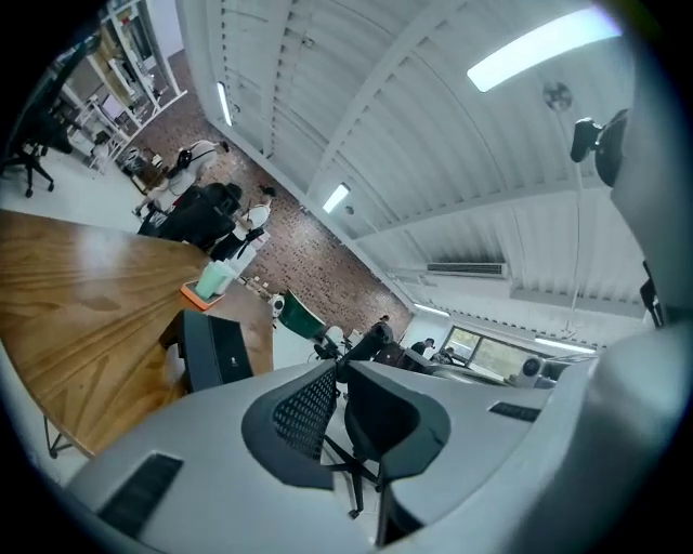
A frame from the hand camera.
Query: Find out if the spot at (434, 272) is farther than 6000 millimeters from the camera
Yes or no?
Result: no
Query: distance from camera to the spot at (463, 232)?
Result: 200.8 centimeters
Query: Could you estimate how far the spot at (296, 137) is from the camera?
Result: 242.3 centimeters
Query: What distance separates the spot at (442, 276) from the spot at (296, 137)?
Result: 361.6 centimeters
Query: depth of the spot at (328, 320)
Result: 392.9 centimeters
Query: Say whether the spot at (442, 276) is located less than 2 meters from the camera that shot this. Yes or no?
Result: no
